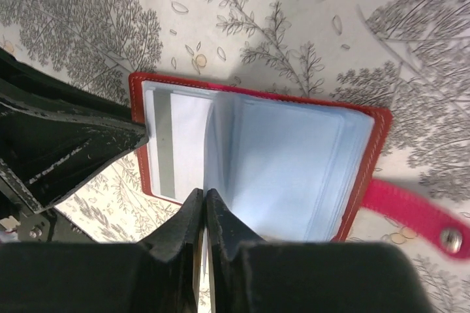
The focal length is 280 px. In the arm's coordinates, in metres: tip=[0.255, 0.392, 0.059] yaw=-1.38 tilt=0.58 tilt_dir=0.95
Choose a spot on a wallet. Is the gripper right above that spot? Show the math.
Wallet: pixel (279, 149)
Where the gripper would land: (233, 158)
Gap right in the image ≈ 0.029 m
Gap up in the image ≈ 0.012 m
Image right, in the arm's axes = (cos(yaw), sin(yaw)) = (cos(-1.38), sin(-1.38)) = (0.190, -0.982)
Image up, in the arm's axes = (-sin(yaw), cos(yaw)) = (0.982, 0.190)
Move = gap right × image right + gap up × image up = 0.029 × (0.190, -0.982) + 0.012 × (0.982, 0.190) = (0.017, -0.026) m
Goal = tip + move = (0.255, 0.392) + (0.017, -0.026) = (0.272, 0.366) m
Length of the move = √(0.017² + (-0.026)²) = 0.031 m
Lined up (within 0.02 m)? 0.031 ≥ 0.02, so no
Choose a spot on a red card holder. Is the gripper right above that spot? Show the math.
Red card holder: pixel (379, 113)
Where the gripper would land: (233, 158)
Gap right in the image ≈ 0.077 m
Gap up in the image ≈ 0.039 m
Image right, in the arm's axes = (cos(yaw), sin(yaw)) = (cos(-1.38), sin(-1.38)) = (0.190, -0.982)
Image up, in the arm's axes = (-sin(yaw), cos(yaw)) = (0.982, 0.190)
Move = gap right × image right + gap up × image up = 0.077 × (0.190, -0.982) + 0.039 × (0.982, 0.190) = (0.053, -0.068) m
Goal = tip + move = (0.255, 0.392) + (0.053, -0.068) = (0.308, 0.324) m
Length of the move = √(0.053² + (-0.068)²) = 0.086 m
Lined up (within 0.02 m)? 0.086 ≥ 0.02, so no
